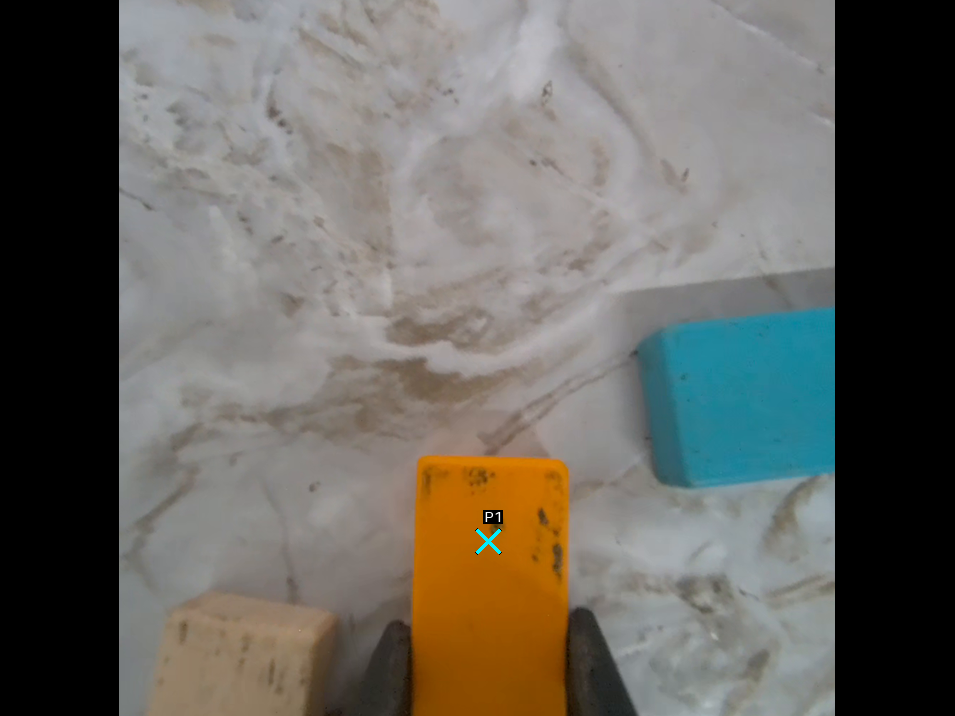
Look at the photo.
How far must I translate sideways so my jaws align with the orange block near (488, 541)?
right 0.4 cm

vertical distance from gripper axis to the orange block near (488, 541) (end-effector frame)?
up 2.3 cm

